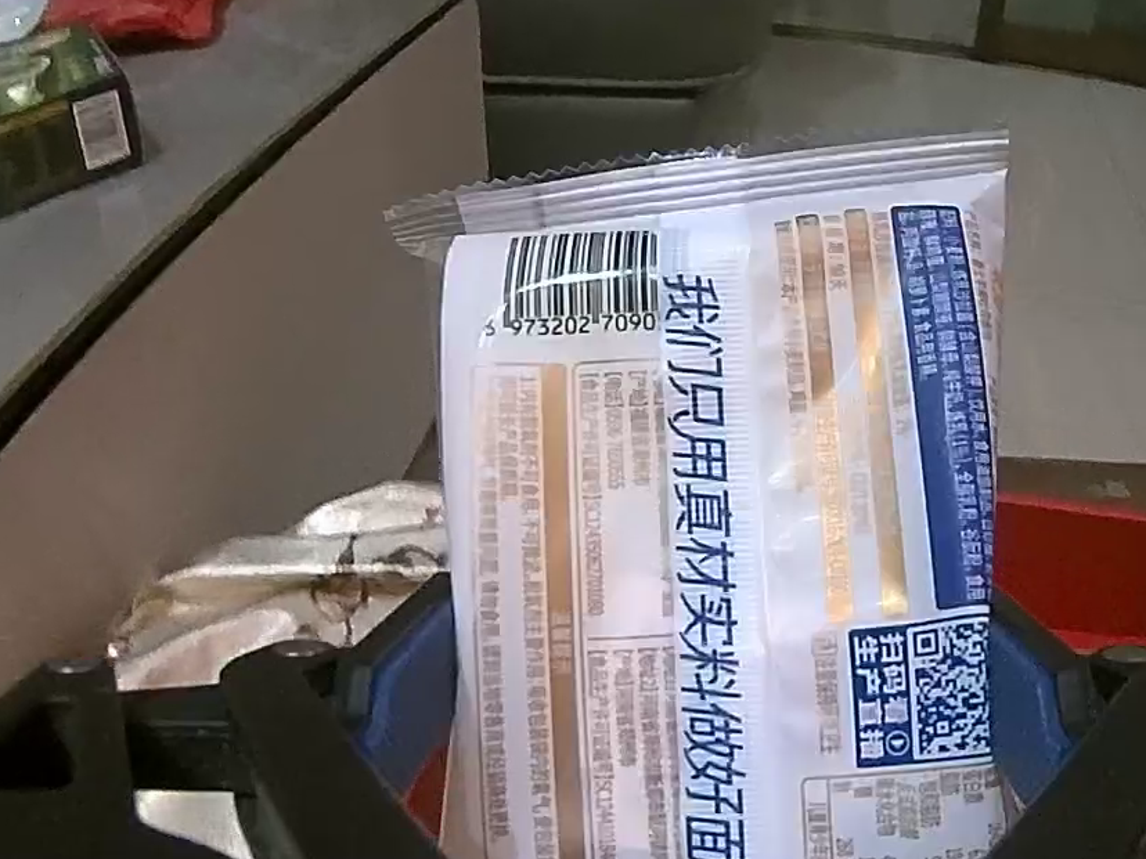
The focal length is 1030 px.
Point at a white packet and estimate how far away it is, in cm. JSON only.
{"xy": [723, 378], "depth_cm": 14.6}
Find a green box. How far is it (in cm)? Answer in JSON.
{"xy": [24, 122], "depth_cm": 36.2}
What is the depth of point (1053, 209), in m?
1.298
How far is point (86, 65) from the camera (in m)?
0.396
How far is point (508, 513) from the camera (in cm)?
14.0
